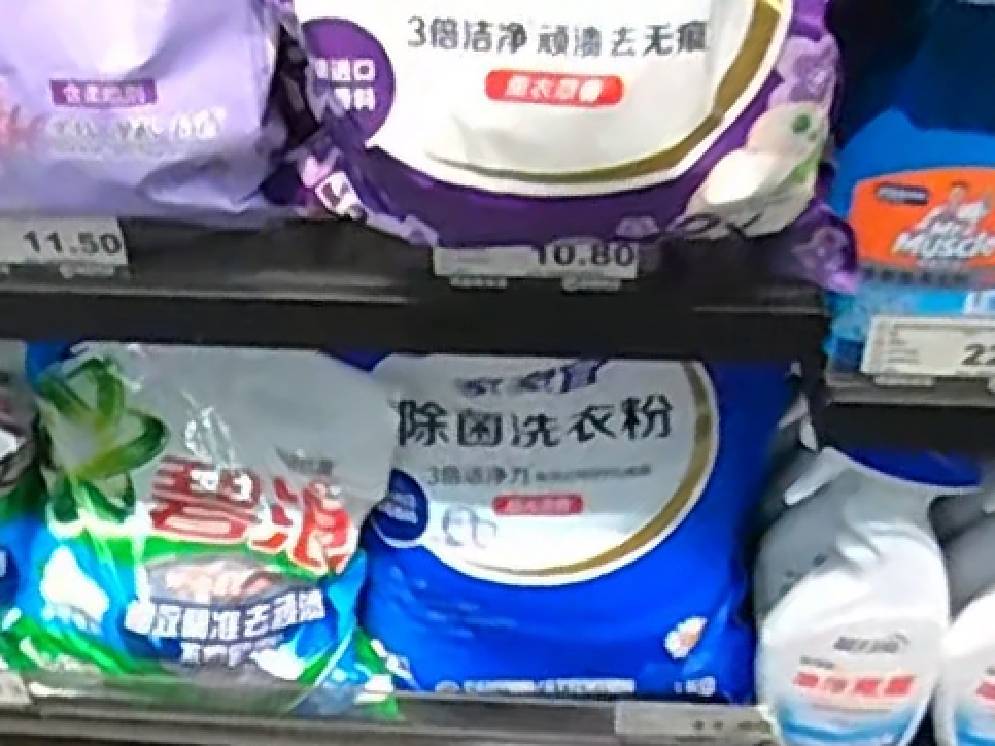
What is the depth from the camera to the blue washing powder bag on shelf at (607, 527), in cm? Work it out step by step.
Edges: (363, 533), (753, 533)
Physical size parallel to the image plane ≈ 22.7 cm
Size in the image = 753 − 363 = 390 px
Focal length ≈ 1280 px
Depth = focal length × physical size / size in the image = 1280 × 22.7 / 390 = 74.5 cm
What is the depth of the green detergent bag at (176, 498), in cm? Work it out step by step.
Edges: (39, 470), (392, 470)
Physical size parallel to the image plane ≈ 21.0 cm
Size in the image = 392 − 39 = 353 px
Depth = focal length × physical size / size in the image = 1280 × 21.0 / 353 = 76.1 cm
